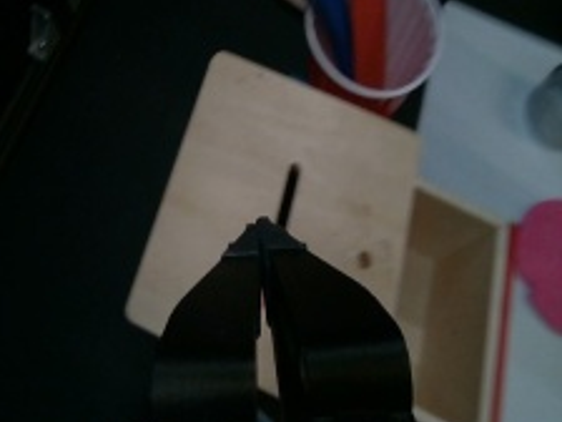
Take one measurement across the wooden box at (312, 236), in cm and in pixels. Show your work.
Real size: about 22.2 cm
Opposite edges: (168, 184), (498, 305)
Apparent size = sqrt((498 - 168)^2 + (305 - 184)^2) = 351 px
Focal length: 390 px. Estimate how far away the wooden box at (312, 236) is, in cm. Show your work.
Depth = focal length * real size / apparent size = 390 * 22.2 / 351 = 24.7 cm
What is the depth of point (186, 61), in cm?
40.4
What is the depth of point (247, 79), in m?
0.270
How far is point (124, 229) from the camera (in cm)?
36.1
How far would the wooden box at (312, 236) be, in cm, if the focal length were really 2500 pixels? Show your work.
Depth = focal length * real size / apparent size = 2500 * 22.2 / 351 = 158.1 cm
